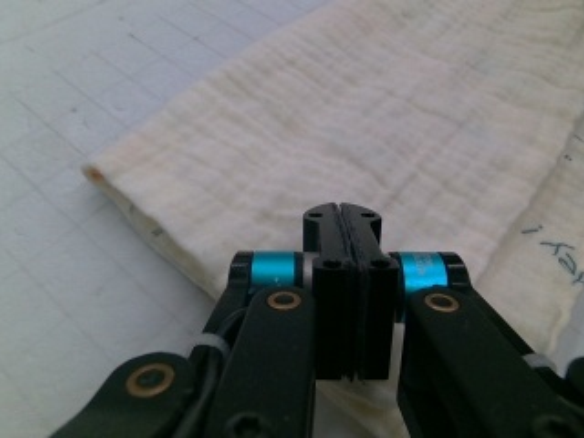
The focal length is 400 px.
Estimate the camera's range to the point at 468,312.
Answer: 7 cm
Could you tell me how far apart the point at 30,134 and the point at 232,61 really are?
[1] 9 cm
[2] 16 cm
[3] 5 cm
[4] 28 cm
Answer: 1
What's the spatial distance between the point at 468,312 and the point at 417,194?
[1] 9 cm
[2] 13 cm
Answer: 1
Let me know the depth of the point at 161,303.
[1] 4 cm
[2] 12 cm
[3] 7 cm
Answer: 2
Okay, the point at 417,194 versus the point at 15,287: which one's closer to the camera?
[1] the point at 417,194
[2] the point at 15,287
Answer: 2
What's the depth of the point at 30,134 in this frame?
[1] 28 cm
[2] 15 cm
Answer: 2
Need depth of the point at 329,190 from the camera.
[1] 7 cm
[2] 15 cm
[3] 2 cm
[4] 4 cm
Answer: 2
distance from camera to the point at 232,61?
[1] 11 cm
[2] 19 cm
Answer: 2
